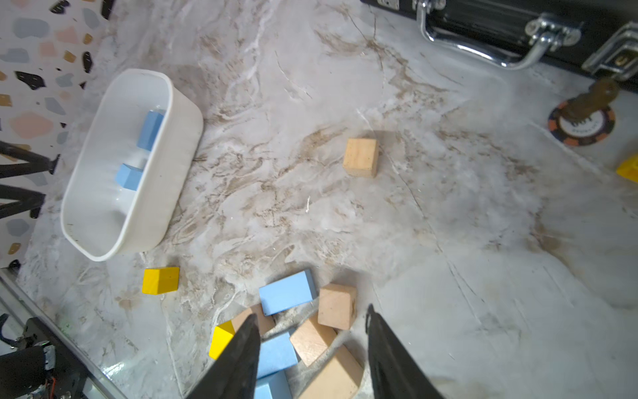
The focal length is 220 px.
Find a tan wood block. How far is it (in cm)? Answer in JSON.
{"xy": [313, 337], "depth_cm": 20.6}
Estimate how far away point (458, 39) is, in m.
0.224
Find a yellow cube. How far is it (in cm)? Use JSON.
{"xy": [162, 277], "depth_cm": 29.3}
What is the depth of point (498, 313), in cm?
18.6
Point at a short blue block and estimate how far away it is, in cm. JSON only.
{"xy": [284, 294], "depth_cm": 23.9}
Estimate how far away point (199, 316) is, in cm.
29.1
